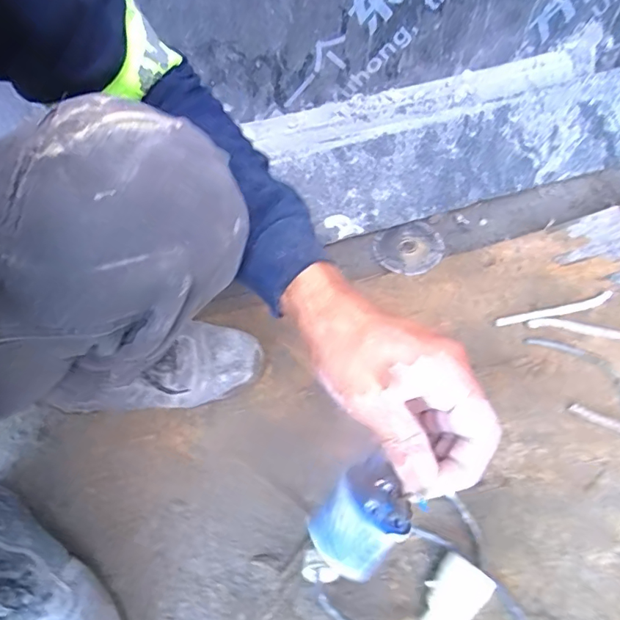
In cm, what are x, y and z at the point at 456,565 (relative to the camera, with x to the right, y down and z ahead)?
(14.8, 25.7, 45.1)

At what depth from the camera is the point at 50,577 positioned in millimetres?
457

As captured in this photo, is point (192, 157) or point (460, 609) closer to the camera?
point (192, 157)

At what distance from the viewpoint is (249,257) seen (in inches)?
11.99

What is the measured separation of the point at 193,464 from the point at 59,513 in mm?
171

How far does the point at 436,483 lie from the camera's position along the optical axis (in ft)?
0.805

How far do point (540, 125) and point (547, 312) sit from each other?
1.029 feet

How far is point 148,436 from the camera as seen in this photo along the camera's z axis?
1.932 feet

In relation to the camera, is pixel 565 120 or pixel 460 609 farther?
pixel 565 120

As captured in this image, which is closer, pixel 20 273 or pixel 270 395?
pixel 20 273

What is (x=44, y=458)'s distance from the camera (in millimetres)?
583

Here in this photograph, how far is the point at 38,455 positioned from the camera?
585 mm

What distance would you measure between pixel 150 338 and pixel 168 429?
0.380 meters

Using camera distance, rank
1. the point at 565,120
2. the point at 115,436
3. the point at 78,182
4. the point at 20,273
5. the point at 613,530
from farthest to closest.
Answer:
the point at 565,120 → the point at 115,436 → the point at 613,530 → the point at 20,273 → the point at 78,182

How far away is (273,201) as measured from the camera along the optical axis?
29.7 cm

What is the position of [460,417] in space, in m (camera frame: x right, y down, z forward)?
(0.082, 0.059, 0.245)

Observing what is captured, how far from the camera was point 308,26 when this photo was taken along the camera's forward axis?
598mm

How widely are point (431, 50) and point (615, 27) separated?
33.2 centimetres

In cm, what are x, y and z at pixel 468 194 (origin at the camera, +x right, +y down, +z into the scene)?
(26.2, -19.0, 74.5)

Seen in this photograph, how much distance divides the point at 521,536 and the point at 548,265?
15.27 inches

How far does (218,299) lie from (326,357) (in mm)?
455

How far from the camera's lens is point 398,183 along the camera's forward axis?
71.3cm

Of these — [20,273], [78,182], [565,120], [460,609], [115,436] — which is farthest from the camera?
[565,120]
